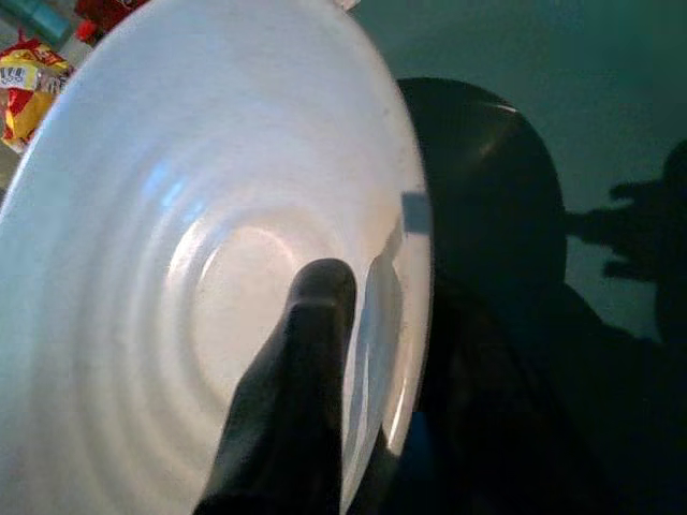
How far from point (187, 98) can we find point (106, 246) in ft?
0.221

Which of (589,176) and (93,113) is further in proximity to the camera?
(93,113)

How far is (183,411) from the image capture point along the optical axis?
152mm

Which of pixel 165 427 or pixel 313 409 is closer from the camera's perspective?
pixel 313 409

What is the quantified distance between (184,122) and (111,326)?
0.084 metres

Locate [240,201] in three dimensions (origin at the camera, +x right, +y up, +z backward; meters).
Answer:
(-0.037, 0.019, -0.158)

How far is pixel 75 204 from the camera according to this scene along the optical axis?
0.165 metres

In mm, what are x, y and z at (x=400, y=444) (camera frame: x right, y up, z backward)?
(9, -29, -66)

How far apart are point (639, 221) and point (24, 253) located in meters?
0.197

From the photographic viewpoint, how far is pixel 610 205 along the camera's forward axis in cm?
10.2

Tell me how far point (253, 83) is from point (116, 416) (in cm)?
12.6

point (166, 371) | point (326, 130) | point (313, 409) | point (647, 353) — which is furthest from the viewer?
point (166, 371)

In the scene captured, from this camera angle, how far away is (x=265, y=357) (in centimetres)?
7.1

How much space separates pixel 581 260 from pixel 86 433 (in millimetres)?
167

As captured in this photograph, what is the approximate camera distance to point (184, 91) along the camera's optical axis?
15.0 cm

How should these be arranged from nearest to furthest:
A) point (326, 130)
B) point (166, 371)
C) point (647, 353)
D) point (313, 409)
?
1. point (313, 409)
2. point (647, 353)
3. point (326, 130)
4. point (166, 371)

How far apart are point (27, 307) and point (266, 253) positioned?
0.096 m

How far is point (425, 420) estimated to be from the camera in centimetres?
7.0

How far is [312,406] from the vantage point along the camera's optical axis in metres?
0.061

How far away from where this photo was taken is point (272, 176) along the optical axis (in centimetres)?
14.8

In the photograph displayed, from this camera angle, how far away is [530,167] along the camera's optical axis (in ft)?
0.378

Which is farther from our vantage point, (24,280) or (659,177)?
(24,280)

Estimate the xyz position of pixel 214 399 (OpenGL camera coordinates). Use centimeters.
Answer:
(-4.5, -5.1, -15.0)
